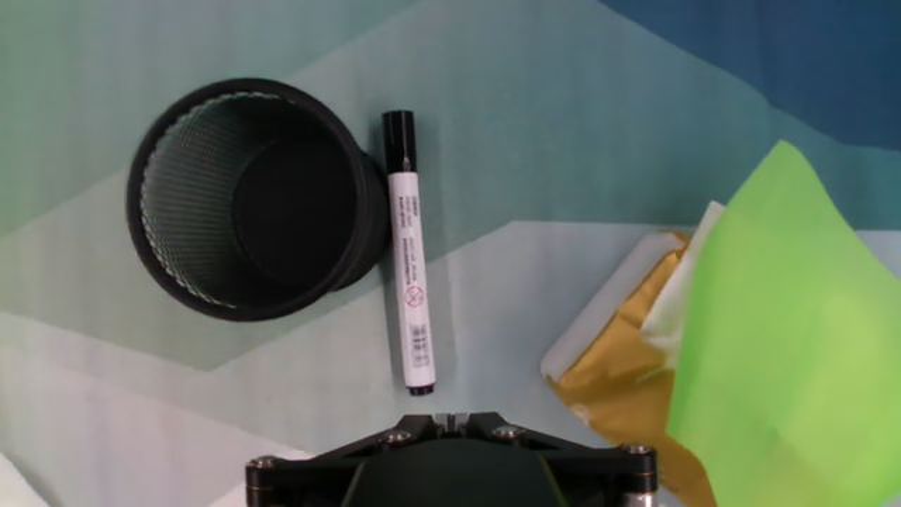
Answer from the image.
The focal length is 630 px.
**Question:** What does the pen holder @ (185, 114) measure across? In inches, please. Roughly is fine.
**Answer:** Just about 4 in.

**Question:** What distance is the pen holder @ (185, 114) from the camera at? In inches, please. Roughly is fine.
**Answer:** Looks like 9 in.

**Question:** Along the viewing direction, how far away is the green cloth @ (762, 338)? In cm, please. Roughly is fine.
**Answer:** Estimated at 26 cm.

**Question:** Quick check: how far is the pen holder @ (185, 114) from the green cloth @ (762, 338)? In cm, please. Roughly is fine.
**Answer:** Roughly 24 cm.

